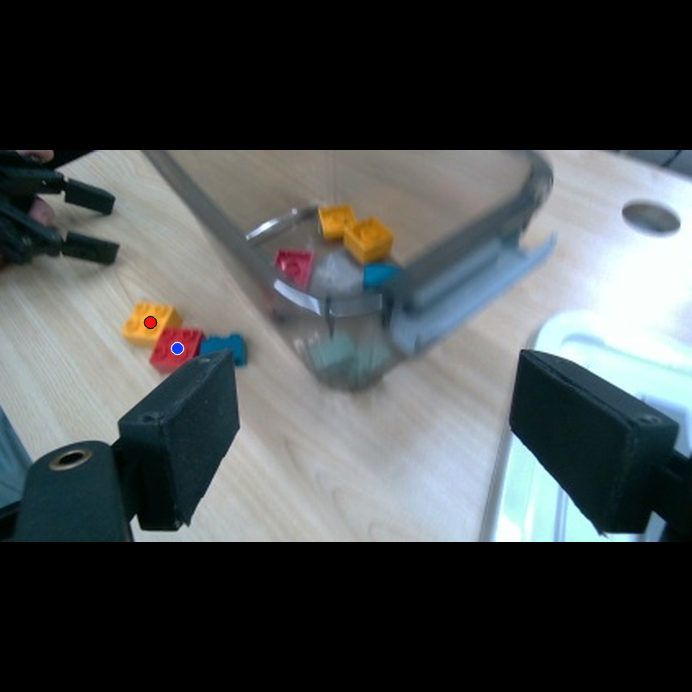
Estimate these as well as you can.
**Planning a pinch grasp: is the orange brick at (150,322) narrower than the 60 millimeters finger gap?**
yes

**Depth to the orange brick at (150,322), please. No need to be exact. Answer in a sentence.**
I'd say 269 millimeters.

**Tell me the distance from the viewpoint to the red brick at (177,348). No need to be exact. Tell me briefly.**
Maybe 257 millimeters.

